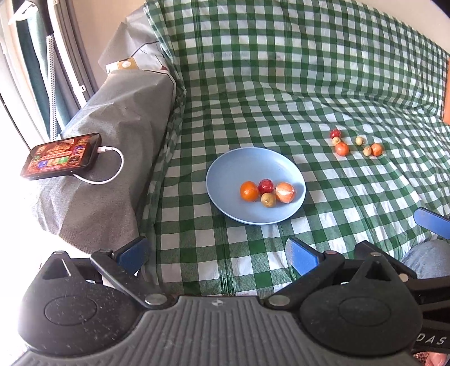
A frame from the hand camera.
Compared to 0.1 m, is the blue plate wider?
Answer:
Yes.
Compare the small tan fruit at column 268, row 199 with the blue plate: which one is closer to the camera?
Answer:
small tan fruit
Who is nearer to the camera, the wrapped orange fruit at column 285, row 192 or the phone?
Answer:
phone
